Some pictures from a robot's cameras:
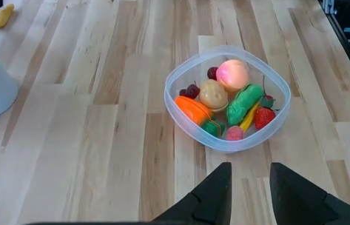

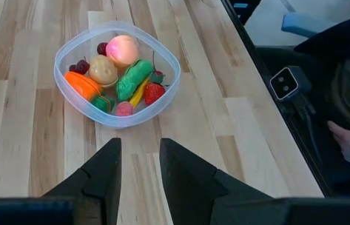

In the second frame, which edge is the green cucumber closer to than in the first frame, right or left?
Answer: left
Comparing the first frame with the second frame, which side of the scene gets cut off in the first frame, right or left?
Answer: right
